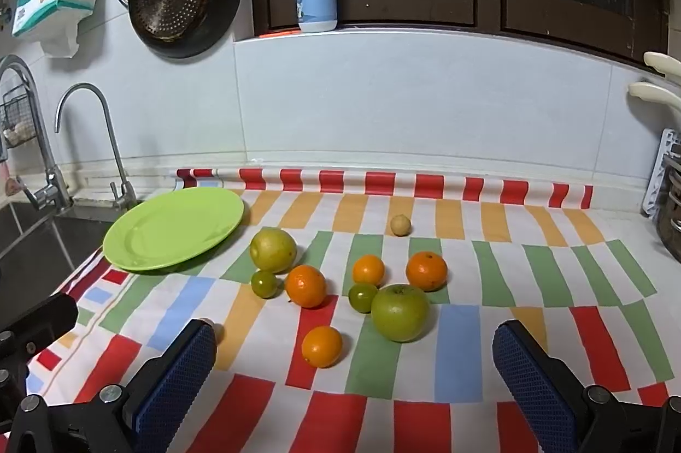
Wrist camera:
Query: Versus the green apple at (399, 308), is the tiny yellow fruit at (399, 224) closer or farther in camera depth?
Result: Farther
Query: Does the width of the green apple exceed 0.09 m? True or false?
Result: False
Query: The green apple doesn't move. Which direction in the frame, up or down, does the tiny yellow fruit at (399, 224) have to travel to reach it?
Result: Down
